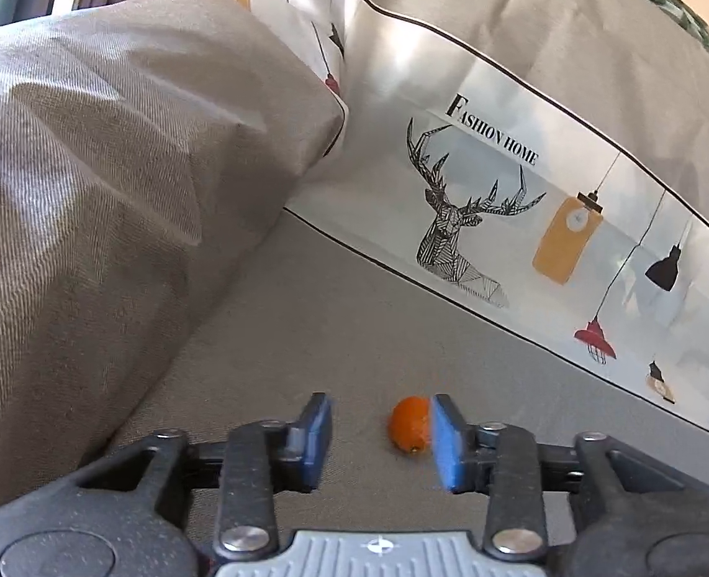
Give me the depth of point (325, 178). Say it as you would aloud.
fifty-two centimetres
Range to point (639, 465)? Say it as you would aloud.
eight centimetres
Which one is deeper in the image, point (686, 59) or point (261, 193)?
point (686, 59)
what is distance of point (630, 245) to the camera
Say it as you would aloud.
fifty-four centimetres
